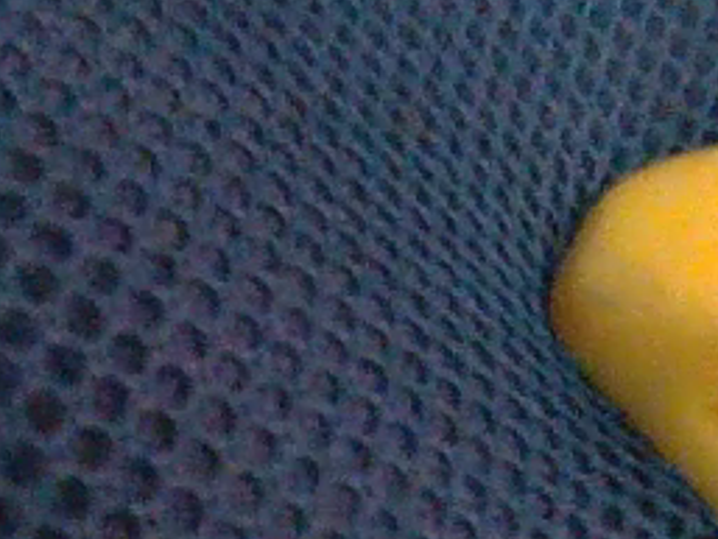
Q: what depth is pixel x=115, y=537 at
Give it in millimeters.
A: The camera is 52mm from pixel x=115, y=537.
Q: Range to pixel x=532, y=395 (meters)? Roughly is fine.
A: 0.07m or so.
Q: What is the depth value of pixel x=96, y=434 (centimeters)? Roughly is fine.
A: 5cm from the camera.
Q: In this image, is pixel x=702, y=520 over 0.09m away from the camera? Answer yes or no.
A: No.
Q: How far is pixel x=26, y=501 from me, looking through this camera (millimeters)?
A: Roughly 51mm from the viewpoint.
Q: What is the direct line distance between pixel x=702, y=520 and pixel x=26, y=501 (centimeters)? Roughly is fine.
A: It's about 4cm.
